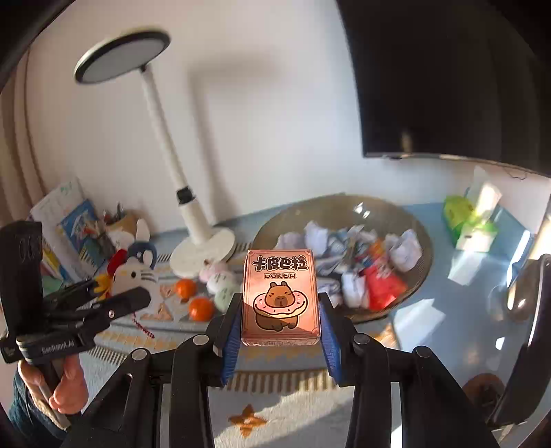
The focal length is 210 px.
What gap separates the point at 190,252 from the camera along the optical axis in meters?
0.445

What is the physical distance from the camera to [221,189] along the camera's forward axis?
47.4cm

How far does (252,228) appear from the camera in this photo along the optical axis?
49.4 centimetres

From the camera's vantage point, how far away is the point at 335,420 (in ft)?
0.538

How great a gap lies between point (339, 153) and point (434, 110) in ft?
0.743

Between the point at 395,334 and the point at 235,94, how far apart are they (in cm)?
49.4

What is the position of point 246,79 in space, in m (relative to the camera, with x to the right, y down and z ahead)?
(-0.063, -0.325, 0.321)

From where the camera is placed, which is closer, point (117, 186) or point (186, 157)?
point (186, 157)

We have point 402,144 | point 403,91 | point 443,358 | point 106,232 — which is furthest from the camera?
point 106,232

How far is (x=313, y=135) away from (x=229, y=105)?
0.605 ft

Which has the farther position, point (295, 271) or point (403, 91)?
point (403, 91)

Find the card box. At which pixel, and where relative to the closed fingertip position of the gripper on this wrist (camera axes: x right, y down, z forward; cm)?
(279,296), offset (0.0, -0.9, -2.1)

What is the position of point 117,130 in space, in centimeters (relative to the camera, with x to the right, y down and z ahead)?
(-41.2, -29.2, 36.7)

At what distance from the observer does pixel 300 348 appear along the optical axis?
0.820 feet

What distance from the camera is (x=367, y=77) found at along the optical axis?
230 millimetres

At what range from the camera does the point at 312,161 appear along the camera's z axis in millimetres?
424

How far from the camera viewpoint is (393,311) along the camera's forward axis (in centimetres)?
26.0
